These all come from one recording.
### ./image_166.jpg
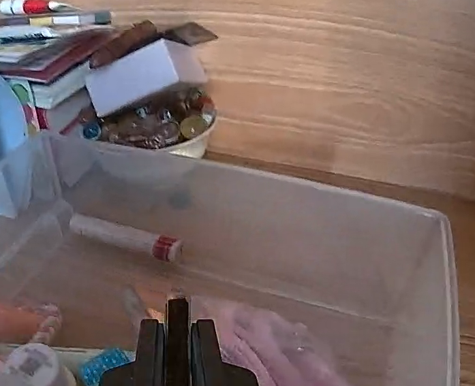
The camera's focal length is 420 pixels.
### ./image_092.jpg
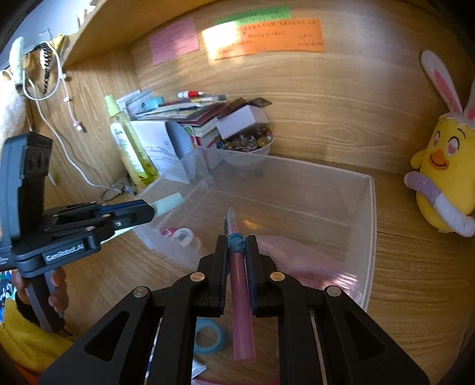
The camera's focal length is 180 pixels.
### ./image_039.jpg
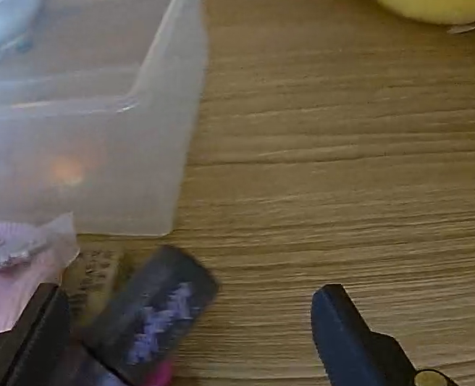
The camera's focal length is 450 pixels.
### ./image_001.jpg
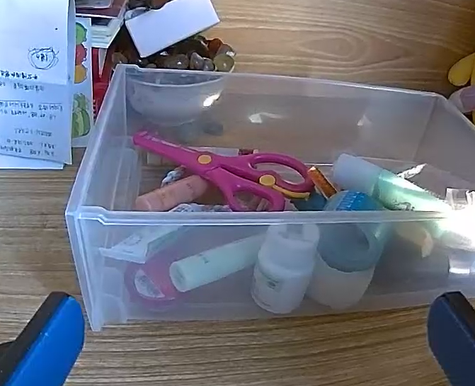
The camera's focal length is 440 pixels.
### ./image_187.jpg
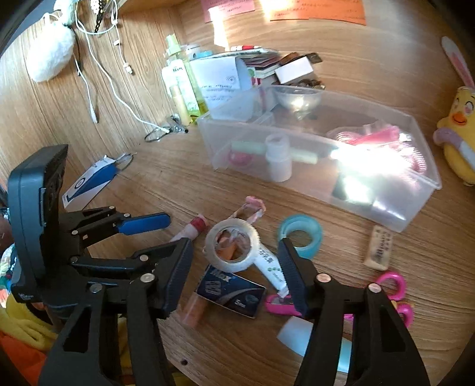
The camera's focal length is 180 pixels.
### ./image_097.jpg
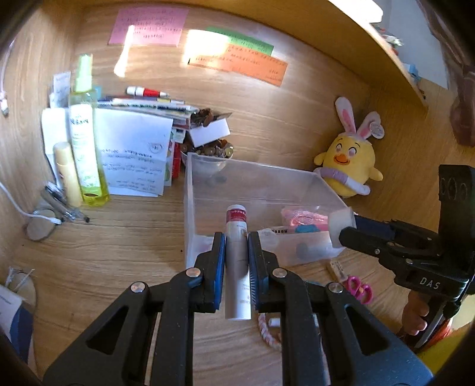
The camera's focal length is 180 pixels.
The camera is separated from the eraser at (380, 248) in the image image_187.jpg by 0.12 m.
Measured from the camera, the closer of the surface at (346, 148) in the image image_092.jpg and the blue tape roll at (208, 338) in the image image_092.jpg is the blue tape roll at (208, 338) in the image image_092.jpg.
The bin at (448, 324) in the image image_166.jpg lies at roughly 0.14 m from the camera.
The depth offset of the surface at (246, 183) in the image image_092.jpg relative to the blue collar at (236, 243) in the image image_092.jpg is 0.16 m.
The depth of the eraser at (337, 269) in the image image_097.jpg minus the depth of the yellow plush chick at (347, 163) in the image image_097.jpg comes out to -0.16 m.
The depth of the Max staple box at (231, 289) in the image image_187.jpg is 0.12 m.
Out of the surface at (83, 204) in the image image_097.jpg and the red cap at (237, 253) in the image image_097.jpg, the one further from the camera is the surface at (83, 204) in the image image_097.jpg.
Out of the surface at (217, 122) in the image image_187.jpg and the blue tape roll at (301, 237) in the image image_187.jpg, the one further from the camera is the surface at (217, 122) in the image image_187.jpg.
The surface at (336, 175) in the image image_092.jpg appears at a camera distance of 0.19 m.
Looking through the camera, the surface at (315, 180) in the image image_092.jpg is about 0.21 m away.
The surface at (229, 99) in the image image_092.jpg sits 0.34 m from the camera.
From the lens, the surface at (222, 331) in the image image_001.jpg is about 0.22 m away.
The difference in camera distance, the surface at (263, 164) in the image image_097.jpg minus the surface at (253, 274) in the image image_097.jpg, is 0.22 m.
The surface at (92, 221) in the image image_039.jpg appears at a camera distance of 0.18 m.
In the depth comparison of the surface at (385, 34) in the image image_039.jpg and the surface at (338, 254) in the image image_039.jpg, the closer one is the surface at (338, 254) in the image image_039.jpg.
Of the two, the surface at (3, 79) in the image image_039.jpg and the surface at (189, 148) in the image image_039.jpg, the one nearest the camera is the surface at (189, 148) in the image image_039.jpg.
